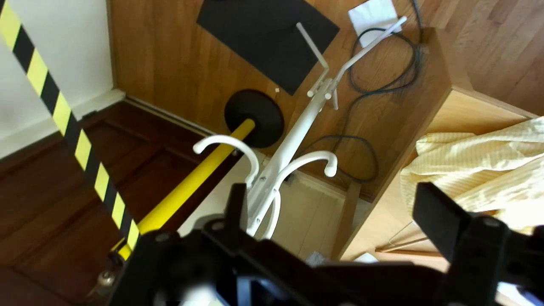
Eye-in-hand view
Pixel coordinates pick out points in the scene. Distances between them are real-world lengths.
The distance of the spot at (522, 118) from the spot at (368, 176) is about one hundred seven centimetres.
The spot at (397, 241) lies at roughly eighty-six centimetres from the camera.
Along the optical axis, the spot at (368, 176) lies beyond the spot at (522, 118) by one hundred five centimetres.
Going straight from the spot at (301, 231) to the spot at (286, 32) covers ninety-three centimetres.
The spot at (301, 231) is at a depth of one hundred fifty centimetres.
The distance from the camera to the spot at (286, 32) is one hundred forty-two centimetres.
